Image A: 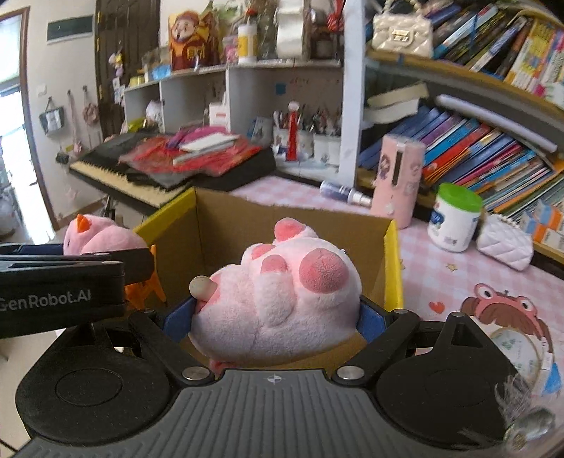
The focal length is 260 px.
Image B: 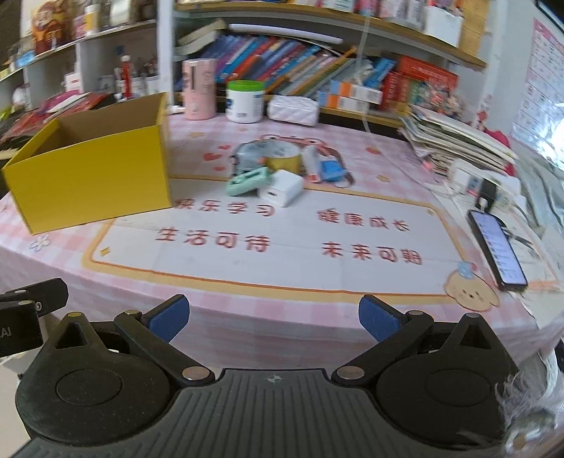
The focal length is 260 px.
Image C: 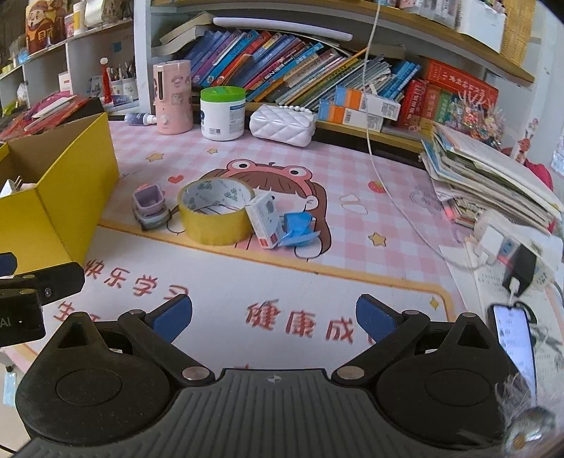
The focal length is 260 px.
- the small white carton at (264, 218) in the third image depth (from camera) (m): 0.28
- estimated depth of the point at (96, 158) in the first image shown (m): 0.89
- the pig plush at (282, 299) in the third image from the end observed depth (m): 0.11
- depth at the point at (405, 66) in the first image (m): 0.44
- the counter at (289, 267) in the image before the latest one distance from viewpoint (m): 0.28
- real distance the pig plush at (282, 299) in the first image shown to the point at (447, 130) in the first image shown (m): 0.57
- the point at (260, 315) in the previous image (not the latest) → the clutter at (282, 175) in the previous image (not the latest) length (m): 0.21
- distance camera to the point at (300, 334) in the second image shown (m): 0.24
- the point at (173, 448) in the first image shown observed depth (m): 0.03
